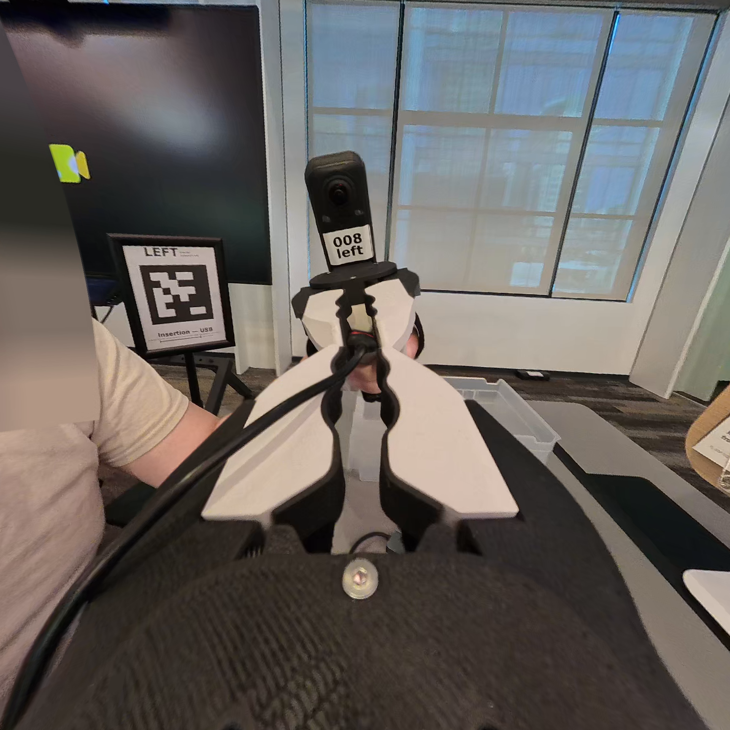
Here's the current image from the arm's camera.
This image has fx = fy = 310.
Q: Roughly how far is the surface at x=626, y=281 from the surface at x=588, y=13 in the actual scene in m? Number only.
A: 2.03
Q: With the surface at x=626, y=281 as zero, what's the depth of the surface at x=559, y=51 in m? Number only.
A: -0.50
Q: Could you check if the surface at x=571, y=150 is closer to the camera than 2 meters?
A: no
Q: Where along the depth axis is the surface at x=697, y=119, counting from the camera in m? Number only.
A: 2.32
